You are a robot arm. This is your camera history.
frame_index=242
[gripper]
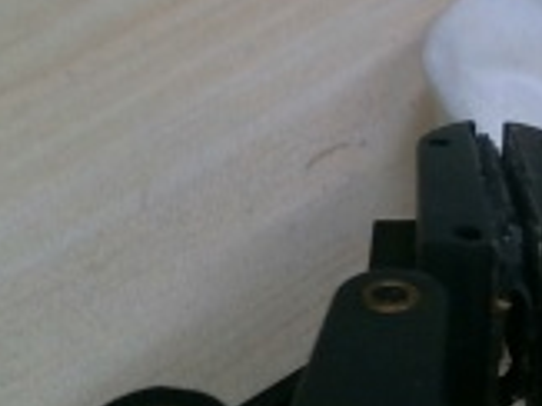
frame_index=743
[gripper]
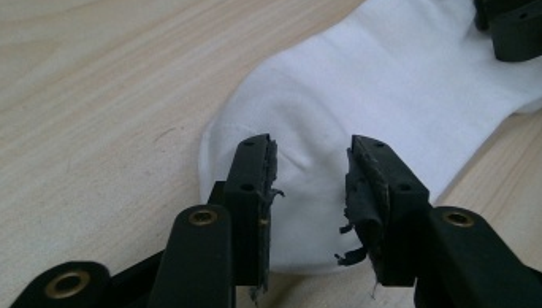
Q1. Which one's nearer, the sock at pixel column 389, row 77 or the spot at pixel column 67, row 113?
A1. The spot at pixel column 67, row 113

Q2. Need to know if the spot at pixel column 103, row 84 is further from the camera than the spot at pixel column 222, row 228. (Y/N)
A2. Y

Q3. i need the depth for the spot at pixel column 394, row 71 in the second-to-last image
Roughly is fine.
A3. Around 14 cm

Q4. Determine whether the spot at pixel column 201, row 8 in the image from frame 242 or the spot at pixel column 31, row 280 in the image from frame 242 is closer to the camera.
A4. The spot at pixel column 31, row 280 in the image from frame 242

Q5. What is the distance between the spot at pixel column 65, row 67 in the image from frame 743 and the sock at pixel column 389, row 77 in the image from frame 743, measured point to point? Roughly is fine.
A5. Around 13 cm

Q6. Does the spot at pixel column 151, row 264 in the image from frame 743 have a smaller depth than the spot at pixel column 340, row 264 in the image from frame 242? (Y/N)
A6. Y

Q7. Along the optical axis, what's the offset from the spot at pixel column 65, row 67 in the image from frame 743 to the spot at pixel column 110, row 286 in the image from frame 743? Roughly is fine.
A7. Around -7 cm

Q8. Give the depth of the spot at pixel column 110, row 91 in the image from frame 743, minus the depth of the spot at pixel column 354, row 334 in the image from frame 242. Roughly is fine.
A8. 7 cm

